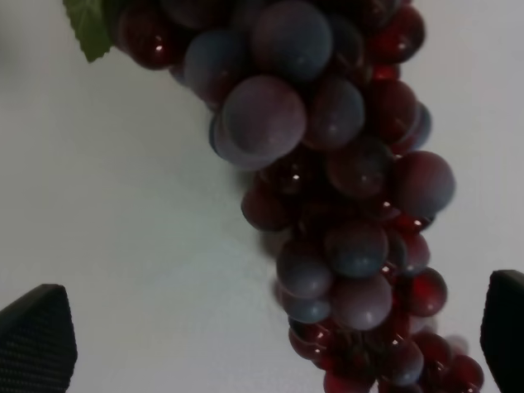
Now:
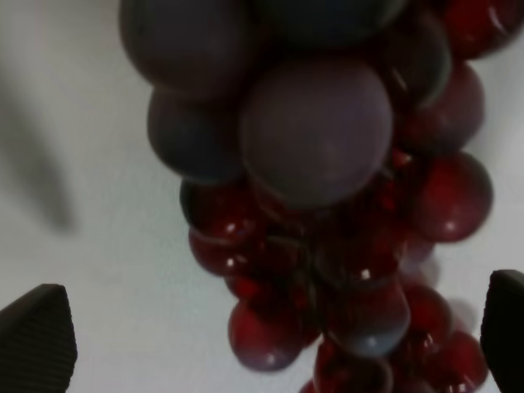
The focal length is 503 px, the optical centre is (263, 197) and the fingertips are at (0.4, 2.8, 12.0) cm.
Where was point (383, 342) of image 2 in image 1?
[413, 374]
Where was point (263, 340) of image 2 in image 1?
[344, 389]
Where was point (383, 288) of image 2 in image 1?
[405, 346]
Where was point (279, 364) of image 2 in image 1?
out of view
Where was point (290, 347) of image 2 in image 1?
[361, 390]
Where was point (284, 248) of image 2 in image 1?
[344, 335]
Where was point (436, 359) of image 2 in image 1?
[449, 376]
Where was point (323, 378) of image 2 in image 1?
out of view
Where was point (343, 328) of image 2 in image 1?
[389, 373]
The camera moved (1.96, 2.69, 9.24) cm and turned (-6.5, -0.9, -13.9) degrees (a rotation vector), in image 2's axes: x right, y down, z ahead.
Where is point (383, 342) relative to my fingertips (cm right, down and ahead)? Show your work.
In image 1: (413, 374)
Lens distortion: small
With the camera's turn undone = (413, 374) rotated by (6.5, 0.9, 13.9) degrees = (377, 344)
Shift in x = 377 - 383 = -6 px, too small to triangulate
Depth: about 10.4 cm
Right of the camera = (x - centre x) * depth / focal length = (383 - 263) * 10.4 / 503 = 2.5 cm
Down from the camera = (y - centre y) * depth / focal length = (342 - 197) * 10.4 / 503 = 3.0 cm
Offset = (right, down, depth) - fingertips = (2.5, 3.0, 10.4) - (0.4, 2.8, 12.0) = (2.1, 0.2, -1.6) cm
Between the fingers? maybe
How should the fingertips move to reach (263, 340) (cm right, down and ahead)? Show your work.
In image 1: (344, 389)
Lens distortion: small
With the camera's turn undone = (344, 389) rotated by (6.5, 0.9, 13.9) degrees = (309, 341)
Shift in x = 309 - 263 = 46 px
Pixels from centre = 309 - 263 = 46 px
Depth = (focal length * move right - pixels from centre * move ahead) / shift = (503 * 1.96 - 46 * 9.24) / 46 = (985.88 - 425.04) / 46 = 560.84 / 46 = 12.2 cm
Right of the camera = (x - centre x) * depth / focal length = (263 - 263) * 12.2 / 503 = 0.0 cm
Down from the camera = (y - centre y) * depth / focal length = (340 - 197) * 12.2 / 503 = 3.5 cm
Offset = (right, down, depth) - fingertips = (0.0, 3.5, 12.2) - (0.4, 2.8, 12.0) = (-0.4, 0.7, 0.2) cm
Between the fingers? yes
